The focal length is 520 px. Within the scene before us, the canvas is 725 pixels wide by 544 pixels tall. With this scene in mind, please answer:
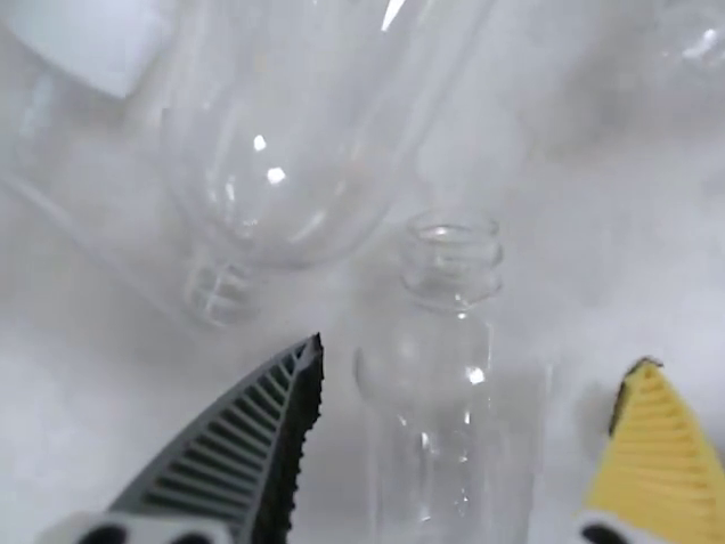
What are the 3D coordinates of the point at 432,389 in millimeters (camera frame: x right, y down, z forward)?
(18, 30, 133)

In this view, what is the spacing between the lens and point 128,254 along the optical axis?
116 millimetres

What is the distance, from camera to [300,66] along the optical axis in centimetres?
9.5

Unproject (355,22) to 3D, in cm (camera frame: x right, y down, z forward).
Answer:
(-0.1, -4.4, 9.1)

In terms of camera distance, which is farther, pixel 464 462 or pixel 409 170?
pixel 464 462

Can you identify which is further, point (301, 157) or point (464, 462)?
point (464, 462)

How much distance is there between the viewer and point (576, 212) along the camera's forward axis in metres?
0.108

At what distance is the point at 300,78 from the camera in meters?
0.096

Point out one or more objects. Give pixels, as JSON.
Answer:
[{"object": "uncapped clear bottle", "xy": [448, 422]}]

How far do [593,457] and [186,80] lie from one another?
138mm

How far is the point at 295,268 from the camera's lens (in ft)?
0.382

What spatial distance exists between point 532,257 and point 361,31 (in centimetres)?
5.8

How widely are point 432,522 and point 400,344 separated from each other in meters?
0.068

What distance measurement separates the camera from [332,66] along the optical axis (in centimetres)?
9.5

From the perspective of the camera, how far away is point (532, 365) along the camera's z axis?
12.8 cm

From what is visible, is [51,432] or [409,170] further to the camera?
[51,432]

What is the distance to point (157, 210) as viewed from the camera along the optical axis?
11.0 cm

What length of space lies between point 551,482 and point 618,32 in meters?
0.117
